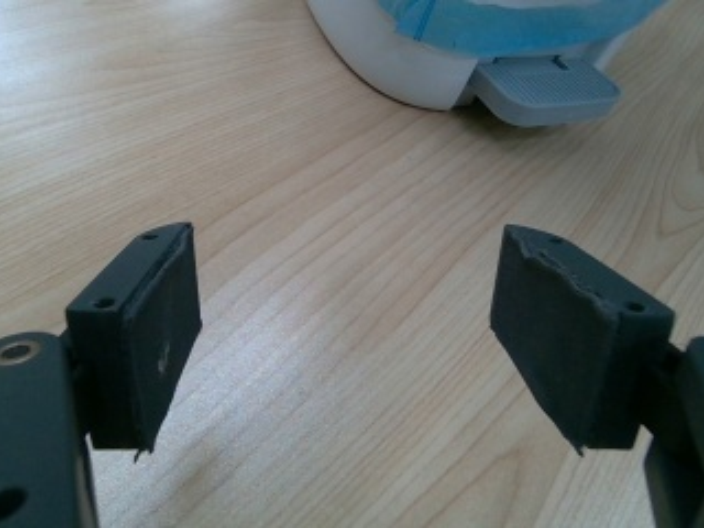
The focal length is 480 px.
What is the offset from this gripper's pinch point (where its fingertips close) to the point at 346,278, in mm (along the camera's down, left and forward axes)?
(-1, 4, 61)

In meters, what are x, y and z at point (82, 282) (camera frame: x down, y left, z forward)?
(0.006, 0.089, 0.150)

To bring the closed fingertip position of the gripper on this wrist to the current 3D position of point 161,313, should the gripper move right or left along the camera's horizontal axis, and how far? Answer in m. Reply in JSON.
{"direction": "left", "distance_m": 0.036}

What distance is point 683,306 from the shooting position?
0.20 m

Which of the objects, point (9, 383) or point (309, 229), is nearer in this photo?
point (9, 383)

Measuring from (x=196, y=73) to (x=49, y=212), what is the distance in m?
0.10

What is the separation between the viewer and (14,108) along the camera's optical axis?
187mm

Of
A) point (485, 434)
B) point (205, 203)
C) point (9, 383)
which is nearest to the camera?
point (9, 383)

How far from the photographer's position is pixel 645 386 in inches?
3.03

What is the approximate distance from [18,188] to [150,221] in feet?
0.17

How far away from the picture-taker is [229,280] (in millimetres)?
163

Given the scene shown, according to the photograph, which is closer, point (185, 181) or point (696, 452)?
point (696, 452)

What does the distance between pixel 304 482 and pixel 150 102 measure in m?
0.17

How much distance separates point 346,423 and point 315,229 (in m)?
0.07

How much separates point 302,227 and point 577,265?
4.41 inches

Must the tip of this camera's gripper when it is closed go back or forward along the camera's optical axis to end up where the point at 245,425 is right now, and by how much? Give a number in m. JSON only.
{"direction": "forward", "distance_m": 0.023}

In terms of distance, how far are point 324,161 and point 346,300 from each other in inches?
2.77

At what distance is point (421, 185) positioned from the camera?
8.34 inches

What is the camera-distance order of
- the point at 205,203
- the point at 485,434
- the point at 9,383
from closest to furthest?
the point at 9,383 < the point at 485,434 < the point at 205,203

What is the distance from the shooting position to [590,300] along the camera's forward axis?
0.261 ft

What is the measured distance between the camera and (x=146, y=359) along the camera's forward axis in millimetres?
76

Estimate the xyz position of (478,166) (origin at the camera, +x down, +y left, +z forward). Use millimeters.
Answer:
(-46, -59, 229)

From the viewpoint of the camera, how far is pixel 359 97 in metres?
0.24

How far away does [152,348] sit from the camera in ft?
0.26

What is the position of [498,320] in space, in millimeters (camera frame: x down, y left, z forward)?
(13, -34, 113)

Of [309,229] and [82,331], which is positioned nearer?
[82,331]

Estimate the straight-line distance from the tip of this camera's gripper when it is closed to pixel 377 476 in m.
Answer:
0.06
